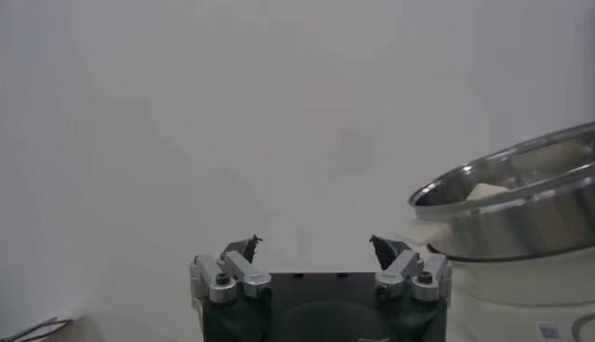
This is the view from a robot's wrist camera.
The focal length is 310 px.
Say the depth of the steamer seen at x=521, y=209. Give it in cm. 28.8 centimeters
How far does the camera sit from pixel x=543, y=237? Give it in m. 0.282 meters
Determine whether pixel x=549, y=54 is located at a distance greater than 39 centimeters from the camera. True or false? true
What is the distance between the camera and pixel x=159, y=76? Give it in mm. 624 millimeters
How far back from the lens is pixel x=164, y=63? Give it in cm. 62.6 centimeters
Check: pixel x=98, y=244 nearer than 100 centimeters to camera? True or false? true
